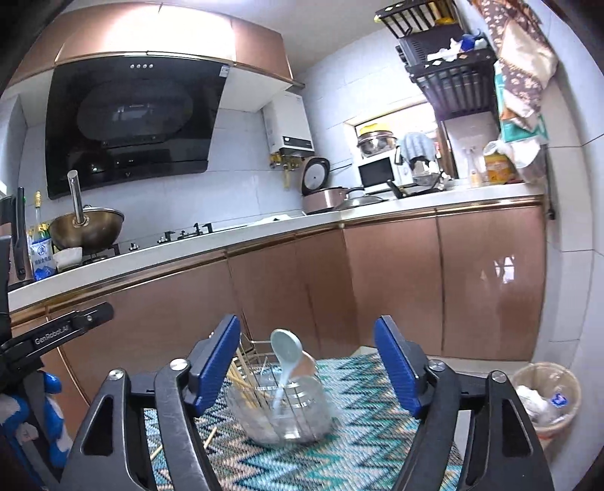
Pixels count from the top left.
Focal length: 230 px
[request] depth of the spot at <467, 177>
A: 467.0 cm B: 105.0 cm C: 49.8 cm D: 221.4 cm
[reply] B
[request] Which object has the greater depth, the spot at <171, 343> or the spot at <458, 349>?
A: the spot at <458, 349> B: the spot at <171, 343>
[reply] A
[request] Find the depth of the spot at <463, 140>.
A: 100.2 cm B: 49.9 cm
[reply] A
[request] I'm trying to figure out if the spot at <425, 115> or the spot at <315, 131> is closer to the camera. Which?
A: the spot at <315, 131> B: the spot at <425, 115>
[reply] B
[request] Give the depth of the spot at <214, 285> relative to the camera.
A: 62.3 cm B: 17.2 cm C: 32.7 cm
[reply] A
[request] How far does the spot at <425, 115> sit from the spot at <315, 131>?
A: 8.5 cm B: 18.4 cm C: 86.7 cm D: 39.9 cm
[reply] C
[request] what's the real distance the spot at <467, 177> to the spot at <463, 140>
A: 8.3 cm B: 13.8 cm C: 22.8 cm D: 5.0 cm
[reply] C
